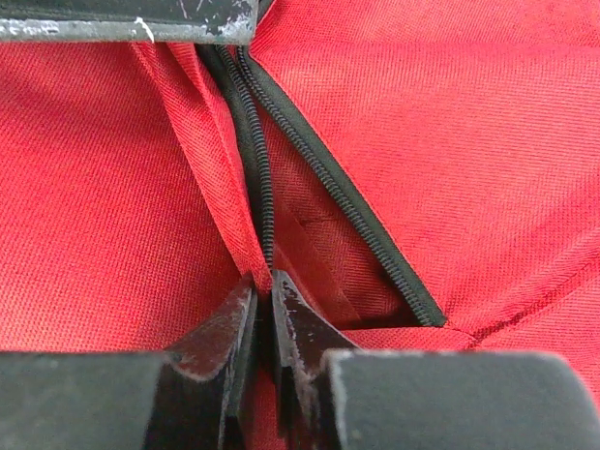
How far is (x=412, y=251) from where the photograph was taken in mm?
155

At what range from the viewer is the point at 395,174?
6.18 inches

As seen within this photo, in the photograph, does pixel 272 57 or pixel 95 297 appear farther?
pixel 272 57

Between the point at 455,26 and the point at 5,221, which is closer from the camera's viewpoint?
the point at 5,221

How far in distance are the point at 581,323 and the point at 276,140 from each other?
0.125m

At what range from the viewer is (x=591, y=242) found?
156 millimetres

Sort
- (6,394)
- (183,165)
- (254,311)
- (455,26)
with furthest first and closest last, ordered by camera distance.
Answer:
1. (455,26)
2. (183,165)
3. (254,311)
4. (6,394)

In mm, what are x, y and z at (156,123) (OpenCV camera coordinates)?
(-51, -36, 144)

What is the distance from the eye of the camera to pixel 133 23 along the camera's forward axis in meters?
0.091

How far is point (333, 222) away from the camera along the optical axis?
0.158 m

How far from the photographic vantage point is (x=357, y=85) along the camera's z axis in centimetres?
15.6

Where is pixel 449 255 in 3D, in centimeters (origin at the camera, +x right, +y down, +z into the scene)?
(5.3, 1.1, 15.4)

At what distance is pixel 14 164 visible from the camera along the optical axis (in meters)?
0.124

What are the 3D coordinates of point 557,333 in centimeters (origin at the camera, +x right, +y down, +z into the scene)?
(8.9, 3.8, 15.1)

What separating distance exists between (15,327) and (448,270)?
0.141 m

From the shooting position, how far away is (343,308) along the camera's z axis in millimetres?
154

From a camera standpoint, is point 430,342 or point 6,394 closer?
point 6,394

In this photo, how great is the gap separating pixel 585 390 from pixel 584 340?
0.143 metres

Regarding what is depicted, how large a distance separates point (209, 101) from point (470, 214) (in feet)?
0.328

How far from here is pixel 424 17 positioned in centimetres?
17.3

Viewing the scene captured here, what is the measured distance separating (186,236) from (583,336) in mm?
142

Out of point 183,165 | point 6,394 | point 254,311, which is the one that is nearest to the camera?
point 6,394

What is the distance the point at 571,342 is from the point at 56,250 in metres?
0.174
